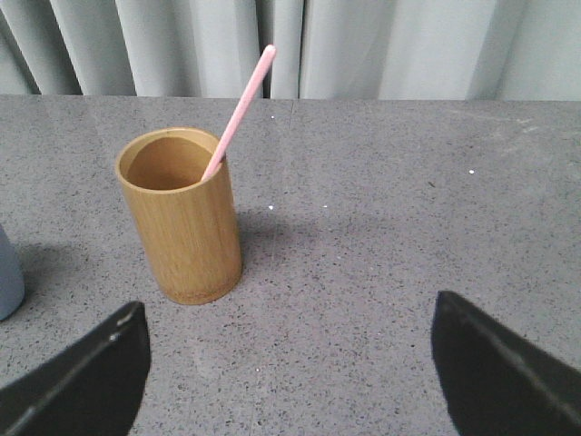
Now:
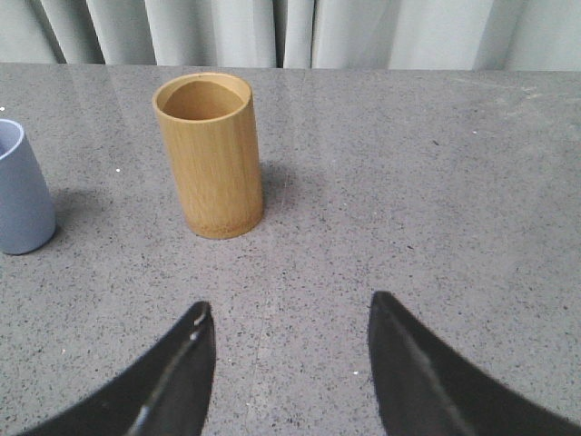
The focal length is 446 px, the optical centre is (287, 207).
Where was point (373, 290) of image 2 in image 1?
[373, 364]
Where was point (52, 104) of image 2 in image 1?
[24, 141]
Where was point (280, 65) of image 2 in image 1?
[266, 95]
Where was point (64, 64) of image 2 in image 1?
[37, 94]
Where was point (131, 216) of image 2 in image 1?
[108, 277]
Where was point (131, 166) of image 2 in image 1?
[108, 215]
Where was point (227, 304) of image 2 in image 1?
[213, 386]
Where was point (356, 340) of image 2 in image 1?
[356, 428]
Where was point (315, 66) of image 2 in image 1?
[303, 96]
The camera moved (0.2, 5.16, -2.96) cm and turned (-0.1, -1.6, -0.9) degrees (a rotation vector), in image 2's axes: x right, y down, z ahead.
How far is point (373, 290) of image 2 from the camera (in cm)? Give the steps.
Match in image 1: (373, 364)
Lens distortion: small
With the camera's turn undone = (373, 364) rotated by (0.1, 1.6, 0.9) degrees = (383, 365)
Parallax in y = 365 - 290 = 75 px
Pixels from centre = 365 - 207 = 158 px
Depth = (focal length * move down - pixels from centre * move ahead) / parallax = (446 * 5.16 - 158 * (-2.96)) / 75 = (2301.36 - (-467.68)) / 75 = 2769.04 / 75 = 36.9 cm
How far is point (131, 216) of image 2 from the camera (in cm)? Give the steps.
Match in image 1: (108, 277)
Lens distortion: small
With the camera's turn undone = (108, 277) rotated by (0.1, 1.6, 0.9) degrees = (121, 273)
Parallax in y = 273 - 216 = 57 px
Pixels from centre = 273 - 207 = 66 px
Depth = (focal length * move down - pixels from centre * move ahead) / parallax = (446 * 5.16 - 66 * (-2.96)) / 57 = (2301.36 - (-195.36)) / 57 = 2496.72 / 57 = 43.8 cm
